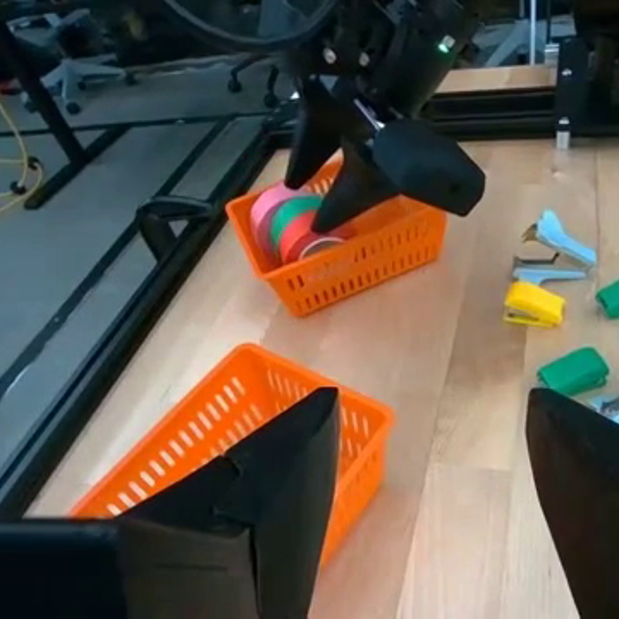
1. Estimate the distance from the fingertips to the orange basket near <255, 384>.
That's about 24.4 centimeters.
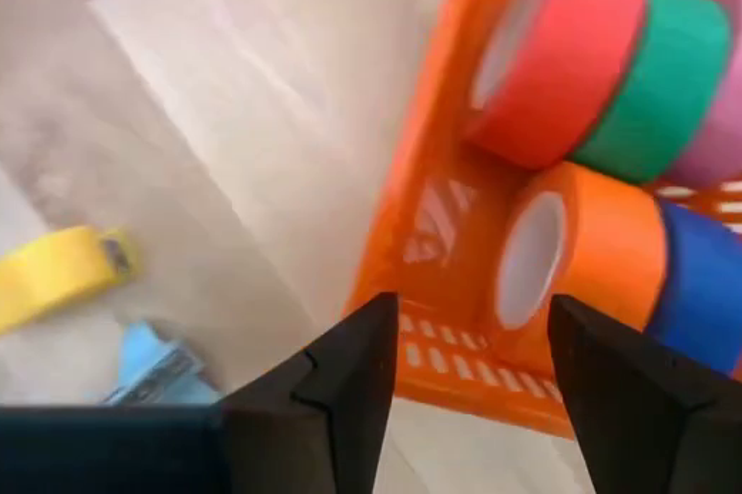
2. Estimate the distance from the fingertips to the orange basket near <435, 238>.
That's about 5.7 centimeters.
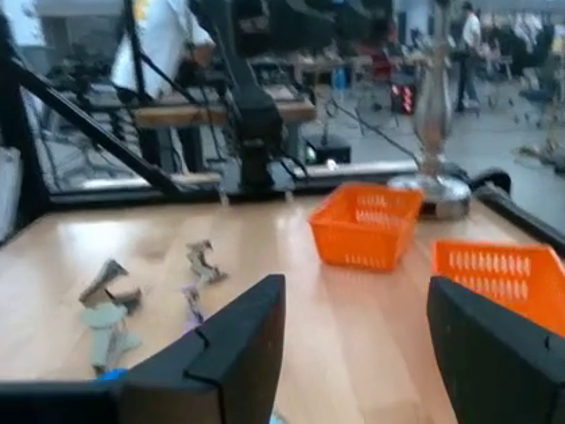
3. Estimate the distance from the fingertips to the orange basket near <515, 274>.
That's about 37.0 centimeters.
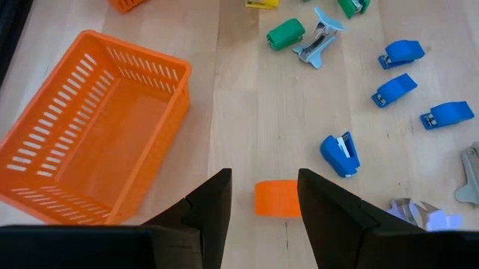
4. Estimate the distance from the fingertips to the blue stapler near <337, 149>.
That's about 13.0 centimeters.
